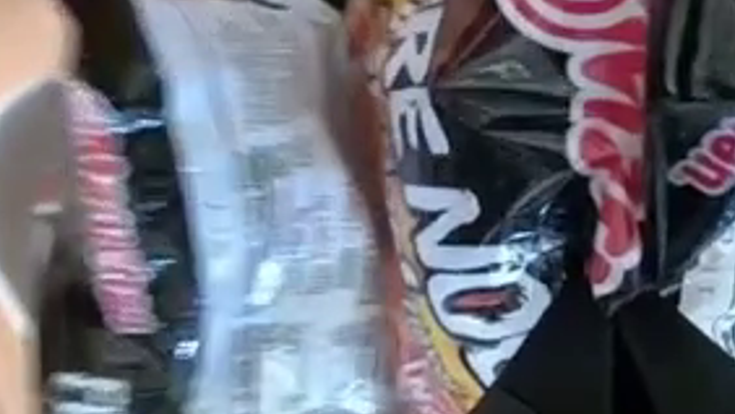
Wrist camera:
Where along the depth axis is point (79, 154), counting from the camera in cm? Round it. Number only.
11

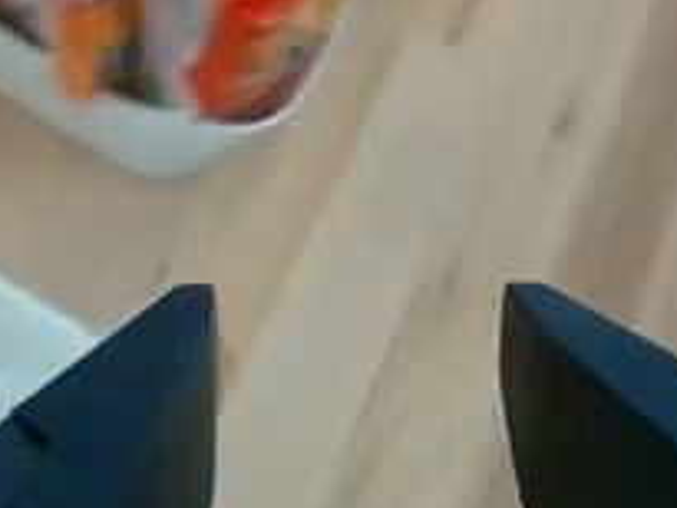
Where along the depth axis is point (239, 354), counting from the camera in cm? Round it. Number only.
36

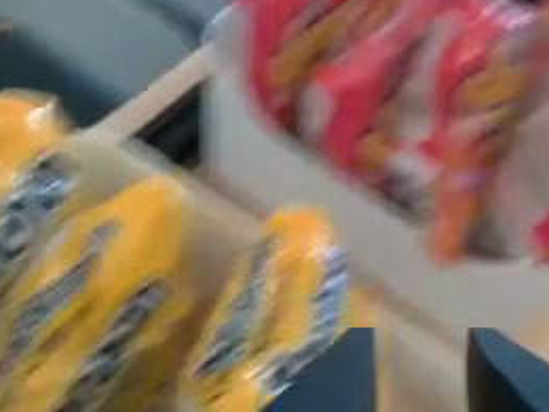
Where along the depth axis is point (313, 203), counting from the camera in cm? Round it. Number only.
32

